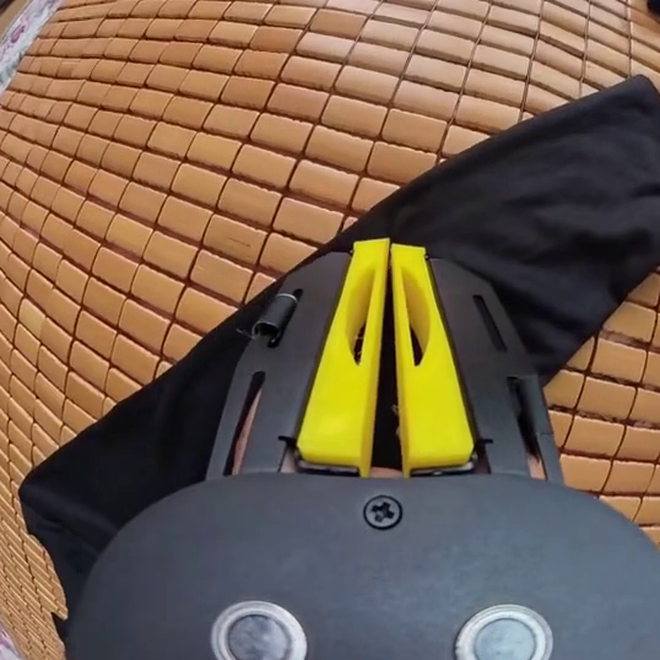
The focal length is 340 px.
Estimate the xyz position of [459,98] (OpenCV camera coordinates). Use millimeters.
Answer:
(74, -135, 163)

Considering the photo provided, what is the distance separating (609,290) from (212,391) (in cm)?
22.6

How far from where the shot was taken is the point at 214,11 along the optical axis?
0.19m

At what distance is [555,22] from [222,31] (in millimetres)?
255

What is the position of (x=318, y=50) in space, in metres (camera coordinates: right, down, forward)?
(-0.016, -0.178, 0.178)

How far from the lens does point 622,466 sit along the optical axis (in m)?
0.16

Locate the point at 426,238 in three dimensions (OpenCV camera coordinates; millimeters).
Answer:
(49, -46, 167)

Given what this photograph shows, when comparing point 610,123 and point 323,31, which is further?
point 323,31

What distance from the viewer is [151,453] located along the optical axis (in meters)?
0.20

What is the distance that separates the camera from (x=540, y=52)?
0.487 feet

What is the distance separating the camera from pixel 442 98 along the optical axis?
16.5 cm

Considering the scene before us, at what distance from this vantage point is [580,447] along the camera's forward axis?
161mm

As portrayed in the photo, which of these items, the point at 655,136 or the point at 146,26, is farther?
the point at 146,26

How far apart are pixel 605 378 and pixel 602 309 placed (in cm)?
4.0

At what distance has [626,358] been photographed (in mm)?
153

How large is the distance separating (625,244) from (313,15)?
0.26 m

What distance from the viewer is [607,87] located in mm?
139

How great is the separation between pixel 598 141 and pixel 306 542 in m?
0.23

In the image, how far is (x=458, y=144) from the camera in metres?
0.16

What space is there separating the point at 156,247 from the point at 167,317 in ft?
0.14

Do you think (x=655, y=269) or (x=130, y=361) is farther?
(x=130, y=361)
